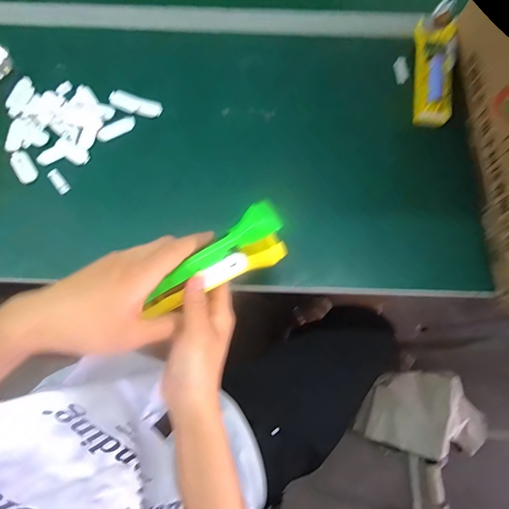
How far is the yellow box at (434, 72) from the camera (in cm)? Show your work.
Edges: (424, 18), (419, 126)
Actual span ~ 15.1 cm
Span in pixels = sqrt((424 - 419)**2 + (126 - 18)**2) = 108 px
Focal length ~ 320 px
Distance = focal length * actual span / span in pixels = 320 * 15.1 / 108 = 44.7 cm
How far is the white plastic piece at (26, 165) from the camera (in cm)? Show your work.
Edges: (15, 151), (32, 182)
Actual span ~ 4.6 cm
Span in pixels = sqrt((32 - 15)**2 + (182 - 151)**2) = 35 px
Distance = focal length * actual span / span in pixels = 320 * 4.6 / 35 = 42.1 cm
